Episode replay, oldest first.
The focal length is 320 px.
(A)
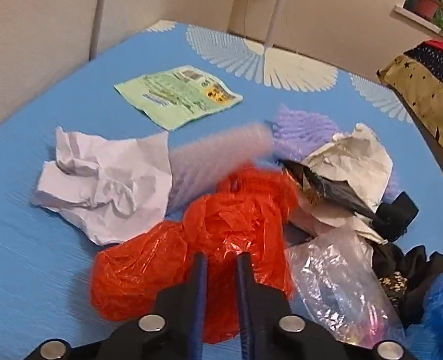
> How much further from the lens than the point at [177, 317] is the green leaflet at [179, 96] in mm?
251
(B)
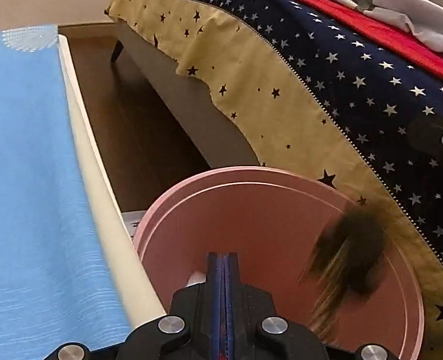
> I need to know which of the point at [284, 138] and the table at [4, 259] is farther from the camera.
point at [284, 138]
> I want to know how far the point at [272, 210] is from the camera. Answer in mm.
341
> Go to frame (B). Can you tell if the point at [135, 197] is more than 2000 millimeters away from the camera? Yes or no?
no
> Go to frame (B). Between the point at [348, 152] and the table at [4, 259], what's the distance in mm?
312
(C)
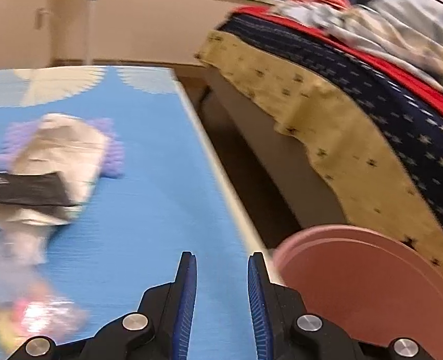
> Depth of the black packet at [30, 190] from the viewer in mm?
216
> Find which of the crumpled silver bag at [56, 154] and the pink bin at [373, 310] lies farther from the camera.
pink bin
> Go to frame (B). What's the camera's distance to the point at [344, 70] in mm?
282
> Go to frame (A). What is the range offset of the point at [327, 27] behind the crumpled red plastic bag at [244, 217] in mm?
1225
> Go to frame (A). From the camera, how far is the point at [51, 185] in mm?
191
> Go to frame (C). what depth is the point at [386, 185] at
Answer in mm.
401
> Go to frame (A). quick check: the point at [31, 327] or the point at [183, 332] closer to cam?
point at [183, 332]
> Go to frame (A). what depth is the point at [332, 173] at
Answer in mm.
274
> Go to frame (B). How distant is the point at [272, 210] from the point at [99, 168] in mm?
191
